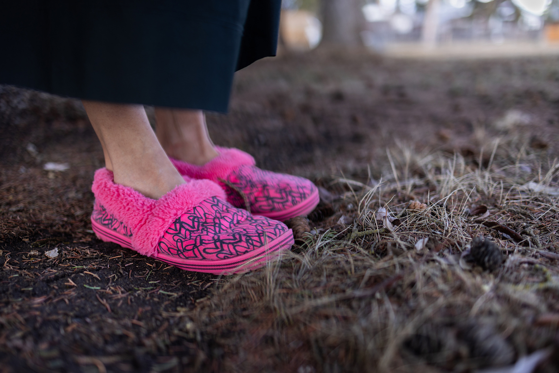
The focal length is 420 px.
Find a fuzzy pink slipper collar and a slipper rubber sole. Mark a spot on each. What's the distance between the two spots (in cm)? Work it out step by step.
Fuzzy pink slipper collar: at (149, 208), depth ≈ 53.7 cm
Slipper rubber sole: at (210, 266), depth ≈ 51.5 cm
Difference across the image ≈ 10.8 cm
Depth difference = 53.7 - 51.5 = 2.2 cm
Distance = √(difference across the image² + depth difference²) = √(10.8² + 2.2²) = 11.0 cm
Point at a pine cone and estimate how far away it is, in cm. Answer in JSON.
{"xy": [486, 253], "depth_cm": 44.1}
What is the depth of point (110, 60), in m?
0.435
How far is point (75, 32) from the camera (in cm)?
44.1
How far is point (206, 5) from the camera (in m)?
0.444
